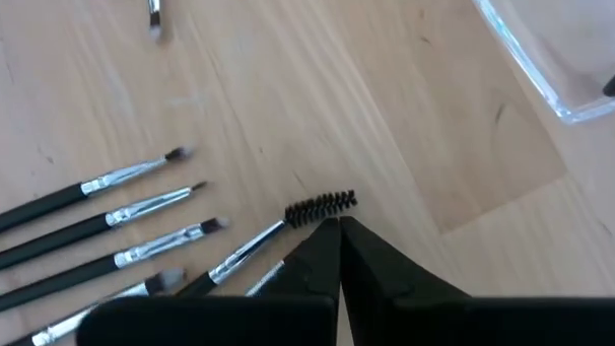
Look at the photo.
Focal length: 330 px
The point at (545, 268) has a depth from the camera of 9.3 cm.
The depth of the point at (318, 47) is 10.0 cm.
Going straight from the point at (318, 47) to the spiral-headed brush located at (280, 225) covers 5.5 cm.
